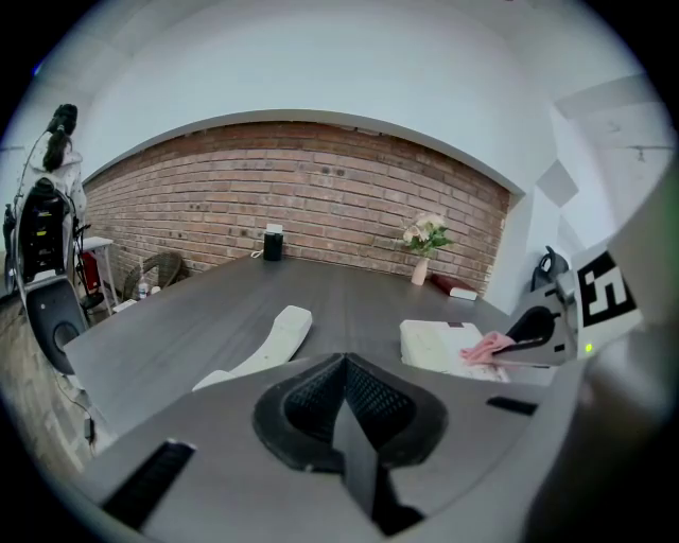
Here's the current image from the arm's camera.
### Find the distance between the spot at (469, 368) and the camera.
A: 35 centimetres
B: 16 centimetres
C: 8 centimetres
B

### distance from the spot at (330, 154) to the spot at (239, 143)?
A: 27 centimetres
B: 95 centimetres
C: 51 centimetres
C

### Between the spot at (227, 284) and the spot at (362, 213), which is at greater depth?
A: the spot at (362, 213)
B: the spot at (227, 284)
A

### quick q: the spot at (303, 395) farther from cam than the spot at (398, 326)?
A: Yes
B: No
B

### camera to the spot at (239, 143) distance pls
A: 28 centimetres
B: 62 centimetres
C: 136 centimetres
B

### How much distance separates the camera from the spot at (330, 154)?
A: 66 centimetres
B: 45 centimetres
A

